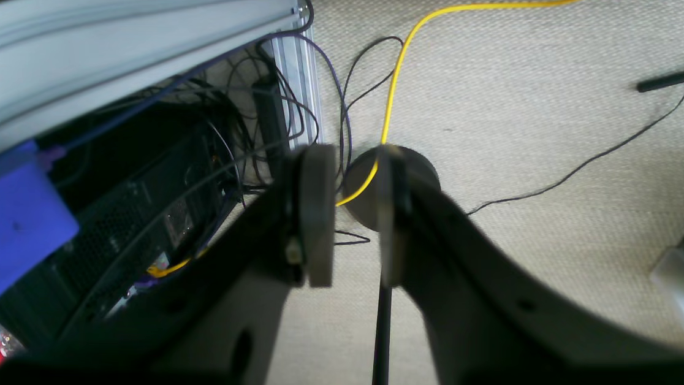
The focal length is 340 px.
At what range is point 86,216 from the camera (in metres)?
0.399

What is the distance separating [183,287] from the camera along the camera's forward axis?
2.52 inches

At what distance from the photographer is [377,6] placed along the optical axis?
0.545 metres

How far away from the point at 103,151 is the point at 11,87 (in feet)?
1.310

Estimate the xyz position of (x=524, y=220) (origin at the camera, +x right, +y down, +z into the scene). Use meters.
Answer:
(0.406, 0.062, 0.731)

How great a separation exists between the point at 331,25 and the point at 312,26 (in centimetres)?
3.3

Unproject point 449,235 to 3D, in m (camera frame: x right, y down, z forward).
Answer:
(0.025, 0.010, 0.076)

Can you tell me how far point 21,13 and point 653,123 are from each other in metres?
0.825

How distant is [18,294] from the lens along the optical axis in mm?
340

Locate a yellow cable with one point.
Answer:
(402,57)

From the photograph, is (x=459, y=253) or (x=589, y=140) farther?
(x=589, y=140)

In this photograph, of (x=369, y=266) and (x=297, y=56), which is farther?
(x=369, y=266)

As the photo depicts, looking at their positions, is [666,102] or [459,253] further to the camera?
[666,102]

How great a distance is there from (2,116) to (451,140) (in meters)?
0.626

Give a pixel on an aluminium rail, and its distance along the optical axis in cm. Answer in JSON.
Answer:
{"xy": [114, 33], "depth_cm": 19.8}

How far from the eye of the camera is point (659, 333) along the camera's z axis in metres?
0.867

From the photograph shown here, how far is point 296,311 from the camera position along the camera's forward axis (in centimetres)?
102.9

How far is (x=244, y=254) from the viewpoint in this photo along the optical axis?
75 millimetres

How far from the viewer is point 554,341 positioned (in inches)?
1.84
